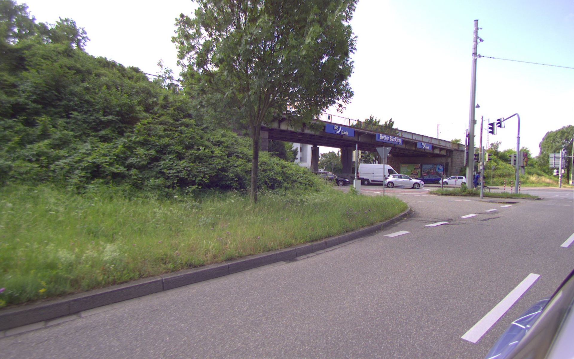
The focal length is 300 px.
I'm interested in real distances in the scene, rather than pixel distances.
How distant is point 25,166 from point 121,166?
270 cm

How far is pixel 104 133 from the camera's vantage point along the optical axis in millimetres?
11983

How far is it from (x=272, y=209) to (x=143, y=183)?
4.14 meters

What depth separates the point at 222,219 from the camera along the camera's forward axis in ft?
24.5

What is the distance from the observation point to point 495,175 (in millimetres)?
53675

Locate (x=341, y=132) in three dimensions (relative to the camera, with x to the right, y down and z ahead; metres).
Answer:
(6.40, -4.61, 32.66)

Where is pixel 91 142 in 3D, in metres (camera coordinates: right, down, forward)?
(-6.55, -1.10, 10.15)

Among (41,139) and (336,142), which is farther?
(336,142)

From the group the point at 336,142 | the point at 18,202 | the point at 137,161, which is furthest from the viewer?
the point at 336,142

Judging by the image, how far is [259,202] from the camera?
9684 millimetres

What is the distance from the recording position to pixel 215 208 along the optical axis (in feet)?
28.8

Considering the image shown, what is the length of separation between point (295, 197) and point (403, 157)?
49789mm

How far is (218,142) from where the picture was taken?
565 inches

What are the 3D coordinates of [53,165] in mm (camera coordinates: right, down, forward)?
(-6673, -294, 8642)

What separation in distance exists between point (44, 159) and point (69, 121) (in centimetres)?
338

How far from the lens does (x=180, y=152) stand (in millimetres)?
12132

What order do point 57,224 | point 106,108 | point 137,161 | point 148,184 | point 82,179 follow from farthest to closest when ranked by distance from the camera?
point 106,108 > point 137,161 > point 148,184 > point 82,179 > point 57,224

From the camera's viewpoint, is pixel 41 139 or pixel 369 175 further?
pixel 369 175

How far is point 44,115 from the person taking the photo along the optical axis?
11.7m

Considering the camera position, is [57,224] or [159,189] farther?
[159,189]

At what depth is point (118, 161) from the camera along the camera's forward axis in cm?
968

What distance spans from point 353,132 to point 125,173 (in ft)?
99.3

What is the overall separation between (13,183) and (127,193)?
269 centimetres
